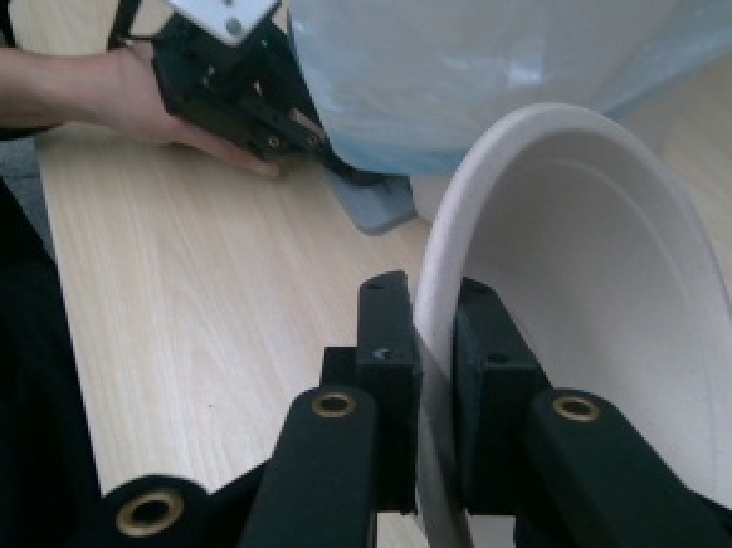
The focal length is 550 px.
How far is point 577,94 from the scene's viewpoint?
7.64 inches

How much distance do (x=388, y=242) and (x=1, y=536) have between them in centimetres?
27.2

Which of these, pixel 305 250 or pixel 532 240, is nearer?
pixel 532 240

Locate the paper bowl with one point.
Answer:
[602,287]

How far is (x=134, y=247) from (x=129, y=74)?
10.7 centimetres

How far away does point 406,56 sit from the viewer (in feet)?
0.629

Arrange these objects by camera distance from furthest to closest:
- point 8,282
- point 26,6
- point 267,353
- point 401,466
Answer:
1. point 26,6
2. point 8,282
3. point 267,353
4. point 401,466

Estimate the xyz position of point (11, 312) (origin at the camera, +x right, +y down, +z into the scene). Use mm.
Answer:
(-266, 29, 409)

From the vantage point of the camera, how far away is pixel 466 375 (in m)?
0.079

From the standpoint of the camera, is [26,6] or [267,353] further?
[26,6]

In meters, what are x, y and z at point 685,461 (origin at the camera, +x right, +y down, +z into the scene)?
(0.094, 0.055, 0.159)

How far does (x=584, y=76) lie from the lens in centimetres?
18.8

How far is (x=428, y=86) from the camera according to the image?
0.661 feet

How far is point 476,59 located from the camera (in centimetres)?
18.5

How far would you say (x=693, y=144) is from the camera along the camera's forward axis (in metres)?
0.333

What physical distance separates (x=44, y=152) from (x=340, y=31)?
31.4cm

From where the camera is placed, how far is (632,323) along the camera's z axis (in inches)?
6.70

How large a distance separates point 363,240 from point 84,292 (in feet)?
0.583
